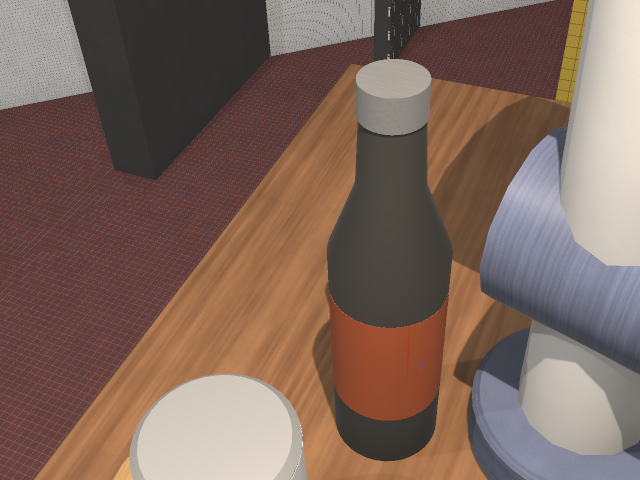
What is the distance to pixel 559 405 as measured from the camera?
0.388 metres

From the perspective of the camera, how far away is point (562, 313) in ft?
1.106

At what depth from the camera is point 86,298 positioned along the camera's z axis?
6.021 feet

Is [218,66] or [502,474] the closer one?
[502,474]

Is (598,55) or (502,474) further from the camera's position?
(502,474)

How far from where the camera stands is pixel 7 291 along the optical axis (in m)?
1.863

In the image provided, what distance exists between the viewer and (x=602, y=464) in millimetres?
399

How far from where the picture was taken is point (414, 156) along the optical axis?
1.055ft

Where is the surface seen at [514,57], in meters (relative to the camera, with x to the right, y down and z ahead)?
(0.637, -0.598, 2.560)

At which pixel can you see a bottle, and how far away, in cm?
(389, 272), 34.7 cm

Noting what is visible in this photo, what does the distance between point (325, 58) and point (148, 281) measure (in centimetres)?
110.8

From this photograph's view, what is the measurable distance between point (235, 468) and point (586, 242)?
0.560 feet

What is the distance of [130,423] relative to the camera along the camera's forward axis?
1.546ft

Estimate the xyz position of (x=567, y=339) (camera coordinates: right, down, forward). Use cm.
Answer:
(11.4, 4.6, 36.0)

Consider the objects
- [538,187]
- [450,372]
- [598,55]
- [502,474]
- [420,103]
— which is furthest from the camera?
[450,372]

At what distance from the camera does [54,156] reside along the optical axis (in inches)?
89.05

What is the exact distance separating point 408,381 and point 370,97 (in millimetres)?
160

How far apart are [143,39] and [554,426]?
1.743m
